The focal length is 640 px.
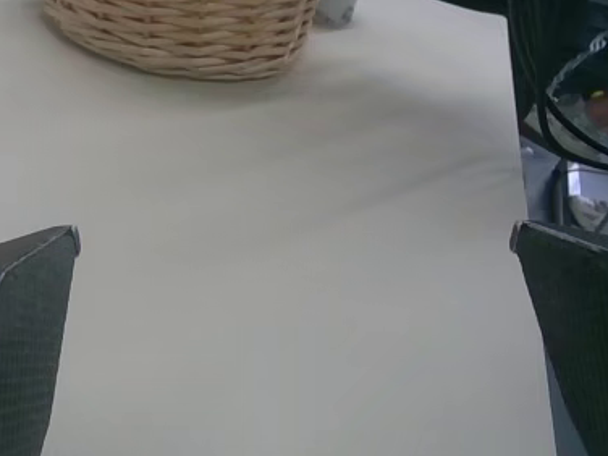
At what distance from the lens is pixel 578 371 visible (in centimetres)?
8.9

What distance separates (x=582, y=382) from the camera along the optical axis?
3.44 inches

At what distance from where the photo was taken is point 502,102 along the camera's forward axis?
51.6 cm

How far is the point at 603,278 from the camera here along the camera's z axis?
84 mm

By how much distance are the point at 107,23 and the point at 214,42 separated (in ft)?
0.218

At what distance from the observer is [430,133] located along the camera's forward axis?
0.435 m

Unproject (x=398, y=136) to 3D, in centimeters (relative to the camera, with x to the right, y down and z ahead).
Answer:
(6.0, -5.9, 41.7)

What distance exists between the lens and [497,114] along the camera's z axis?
49.4 centimetres

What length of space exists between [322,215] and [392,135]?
0.115 metres

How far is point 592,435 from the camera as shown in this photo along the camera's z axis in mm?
85

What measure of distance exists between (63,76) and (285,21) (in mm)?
142

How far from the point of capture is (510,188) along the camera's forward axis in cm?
40.7

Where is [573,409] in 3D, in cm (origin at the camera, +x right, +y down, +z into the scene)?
(3.5, 2.4, 9.0)

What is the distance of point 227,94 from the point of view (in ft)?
1.301

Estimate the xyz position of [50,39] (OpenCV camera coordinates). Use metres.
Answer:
(-0.162, -0.122, 0.390)
